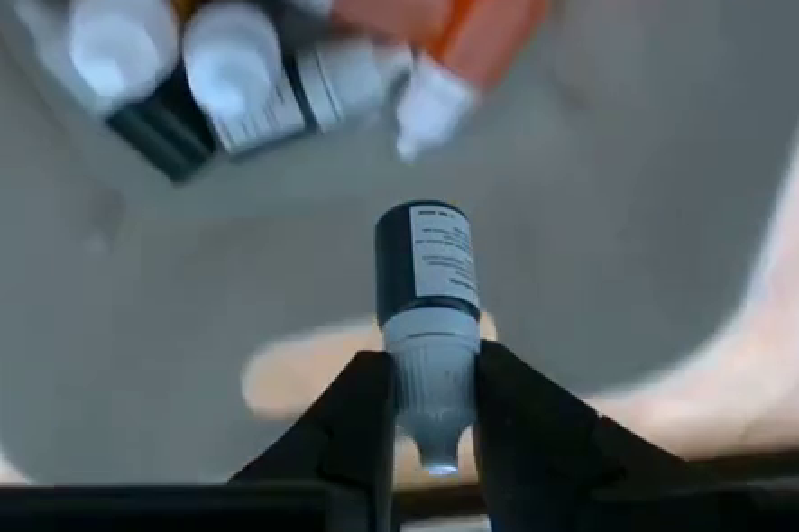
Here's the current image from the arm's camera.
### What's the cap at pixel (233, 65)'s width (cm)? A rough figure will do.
2 centimeters.

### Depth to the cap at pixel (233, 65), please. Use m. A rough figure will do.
0.12 meters.

